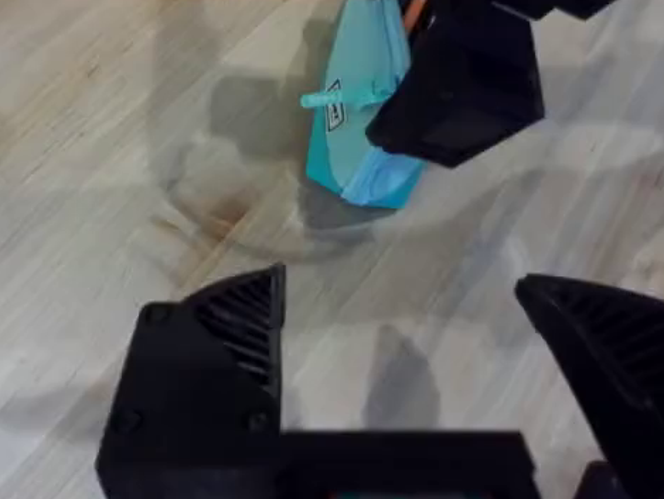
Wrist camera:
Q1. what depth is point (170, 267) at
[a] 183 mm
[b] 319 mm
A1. b

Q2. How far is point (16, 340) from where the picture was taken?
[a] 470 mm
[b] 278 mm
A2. b

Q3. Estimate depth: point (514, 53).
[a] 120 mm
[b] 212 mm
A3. b

